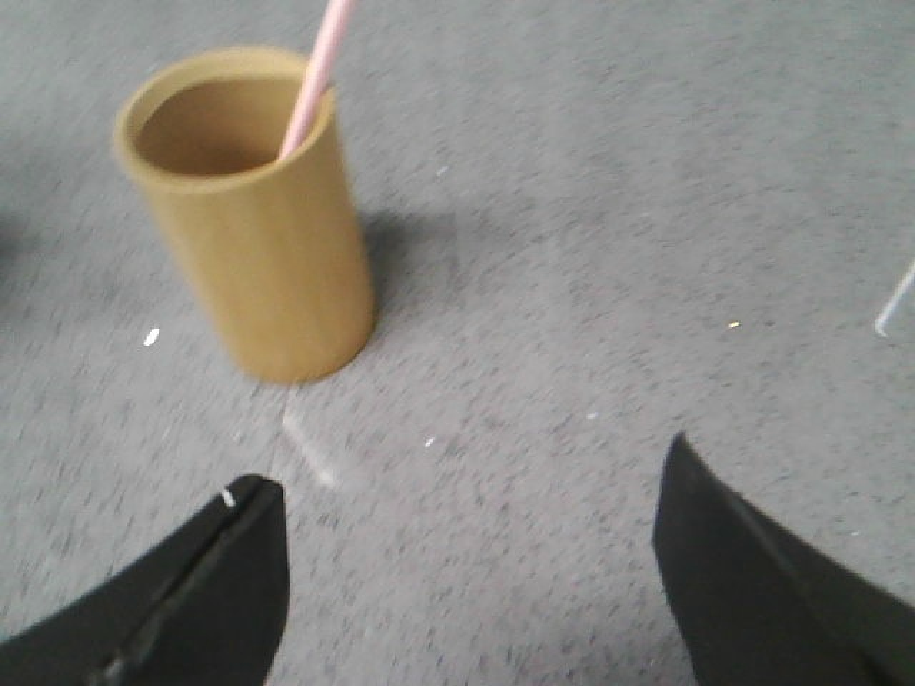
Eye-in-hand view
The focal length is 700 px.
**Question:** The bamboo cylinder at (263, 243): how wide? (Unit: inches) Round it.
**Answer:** 3 in

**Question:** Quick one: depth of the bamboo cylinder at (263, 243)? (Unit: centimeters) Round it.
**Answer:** 27 cm

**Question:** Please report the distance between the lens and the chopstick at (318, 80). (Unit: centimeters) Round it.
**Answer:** 26 cm

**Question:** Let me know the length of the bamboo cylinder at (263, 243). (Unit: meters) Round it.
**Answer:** 0.15 m

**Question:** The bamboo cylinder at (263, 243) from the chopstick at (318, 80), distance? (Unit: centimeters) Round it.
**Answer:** 6 cm

